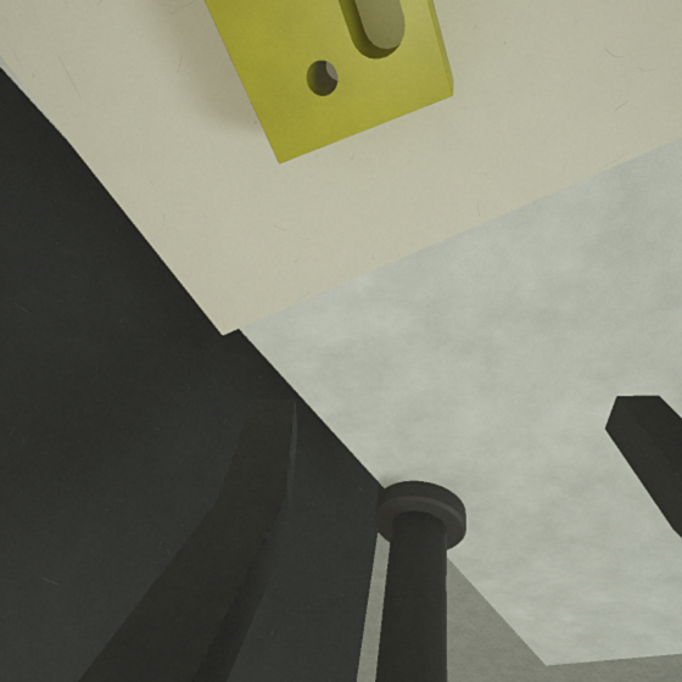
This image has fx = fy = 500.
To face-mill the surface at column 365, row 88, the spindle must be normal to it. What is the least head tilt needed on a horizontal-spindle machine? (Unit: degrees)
90
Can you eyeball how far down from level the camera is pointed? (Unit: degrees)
53
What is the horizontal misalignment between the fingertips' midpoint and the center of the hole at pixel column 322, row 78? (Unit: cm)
8
